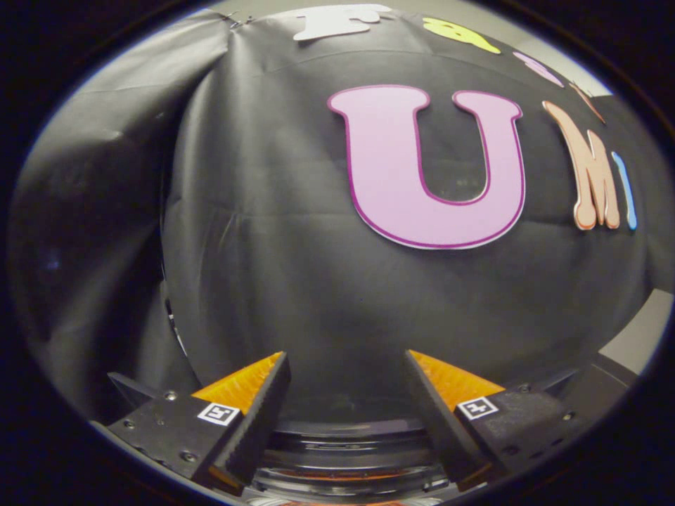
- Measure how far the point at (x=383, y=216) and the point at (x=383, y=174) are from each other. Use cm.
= 7.3
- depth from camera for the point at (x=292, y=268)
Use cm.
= 35.5
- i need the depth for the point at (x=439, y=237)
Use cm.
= 32.2
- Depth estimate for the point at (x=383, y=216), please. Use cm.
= 33.2
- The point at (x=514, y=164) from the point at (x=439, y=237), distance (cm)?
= 20.1
